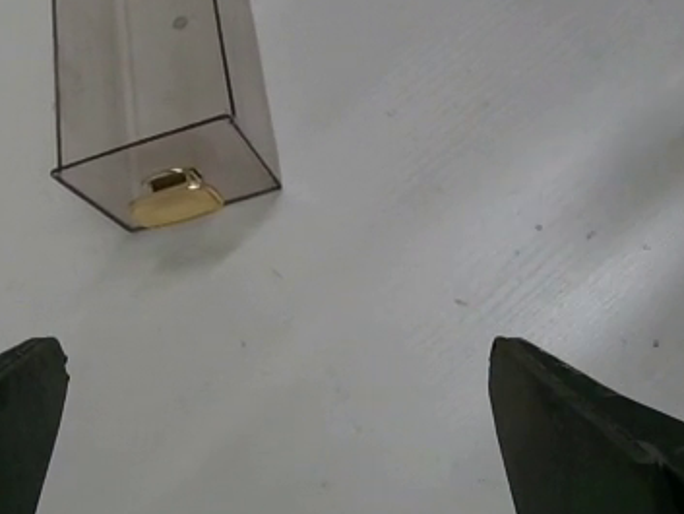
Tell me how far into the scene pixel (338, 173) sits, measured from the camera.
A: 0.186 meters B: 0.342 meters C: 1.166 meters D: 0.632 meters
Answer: B
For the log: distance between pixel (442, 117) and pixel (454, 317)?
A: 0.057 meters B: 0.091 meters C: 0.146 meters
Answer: B
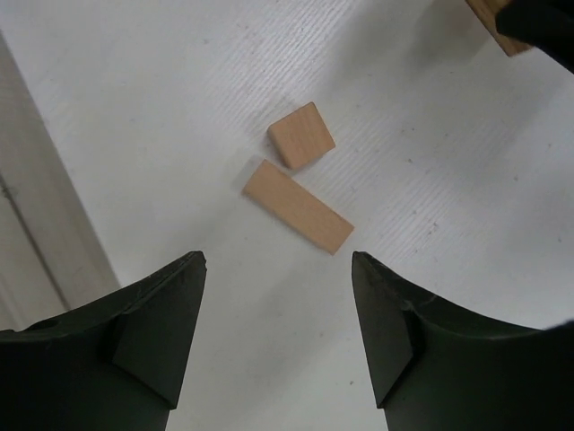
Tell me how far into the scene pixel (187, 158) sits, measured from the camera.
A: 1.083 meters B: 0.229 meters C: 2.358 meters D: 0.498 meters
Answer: B
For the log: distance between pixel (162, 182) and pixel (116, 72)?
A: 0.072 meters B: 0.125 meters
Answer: A
